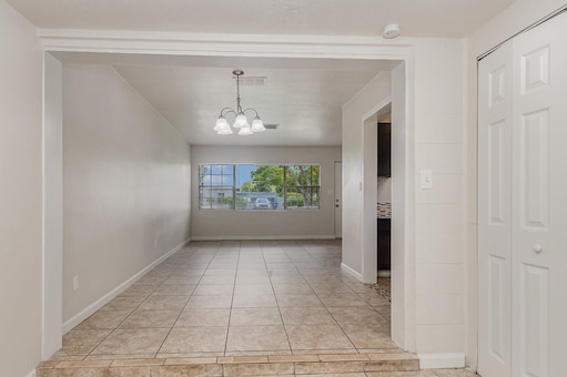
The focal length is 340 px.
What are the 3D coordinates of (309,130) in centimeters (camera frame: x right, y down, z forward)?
(50, -117, 688)

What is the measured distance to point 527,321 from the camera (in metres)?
1.88

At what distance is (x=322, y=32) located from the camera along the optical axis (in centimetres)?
232

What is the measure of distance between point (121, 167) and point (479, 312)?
3.63 m

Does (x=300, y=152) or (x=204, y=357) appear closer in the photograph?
(x=204, y=357)

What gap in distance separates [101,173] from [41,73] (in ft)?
4.12

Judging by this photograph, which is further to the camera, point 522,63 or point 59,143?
point 59,143

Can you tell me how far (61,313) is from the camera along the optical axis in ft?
7.75

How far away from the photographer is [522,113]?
1.94 metres

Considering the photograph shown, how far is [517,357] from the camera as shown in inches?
75.9

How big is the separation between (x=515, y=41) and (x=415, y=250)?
137 cm

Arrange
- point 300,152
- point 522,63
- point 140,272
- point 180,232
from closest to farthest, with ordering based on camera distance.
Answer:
point 522,63, point 140,272, point 180,232, point 300,152

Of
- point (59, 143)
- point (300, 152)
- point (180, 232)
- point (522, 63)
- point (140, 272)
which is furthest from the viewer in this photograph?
point (300, 152)

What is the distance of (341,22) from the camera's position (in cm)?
218

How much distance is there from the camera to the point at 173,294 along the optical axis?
373 cm

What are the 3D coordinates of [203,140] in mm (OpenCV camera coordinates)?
(-1888, -1126, 7872)

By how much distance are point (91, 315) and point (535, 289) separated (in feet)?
11.0

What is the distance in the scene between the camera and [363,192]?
4372 mm

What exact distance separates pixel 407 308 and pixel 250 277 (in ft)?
8.48

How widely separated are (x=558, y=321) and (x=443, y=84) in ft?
5.15

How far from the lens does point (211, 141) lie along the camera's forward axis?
804 centimetres

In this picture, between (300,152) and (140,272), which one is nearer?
(140,272)

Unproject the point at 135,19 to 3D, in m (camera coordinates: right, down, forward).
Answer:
(-0.92, -1.05, 2.09)
